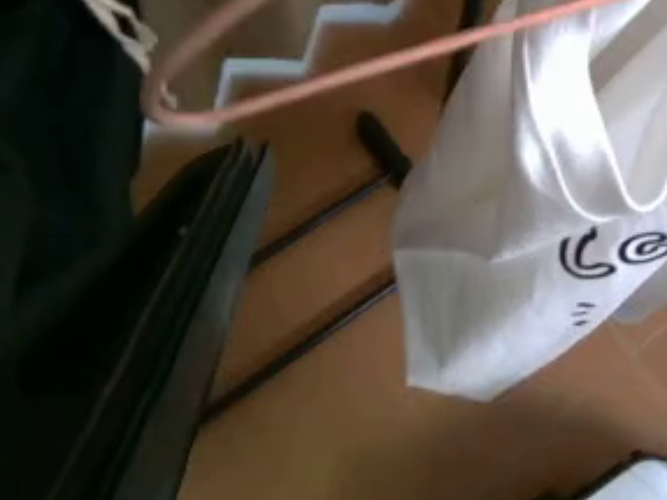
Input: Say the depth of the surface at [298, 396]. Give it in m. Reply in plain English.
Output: The camera sees the surface at [298, 396] at a depth of 1.227 m.
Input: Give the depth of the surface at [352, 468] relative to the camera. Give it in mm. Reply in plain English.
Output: The camera sees the surface at [352, 468] at a depth of 1197 mm.
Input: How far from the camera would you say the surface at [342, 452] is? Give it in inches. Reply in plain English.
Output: The camera is separated from the surface at [342, 452] by 47.4 in.
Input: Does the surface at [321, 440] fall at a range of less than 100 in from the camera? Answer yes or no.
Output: Yes.
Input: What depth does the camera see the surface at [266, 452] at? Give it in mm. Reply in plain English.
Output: The distance from the camera to the surface at [266, 452] is 1208 mm.
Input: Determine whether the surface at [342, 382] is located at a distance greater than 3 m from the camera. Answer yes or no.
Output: No.
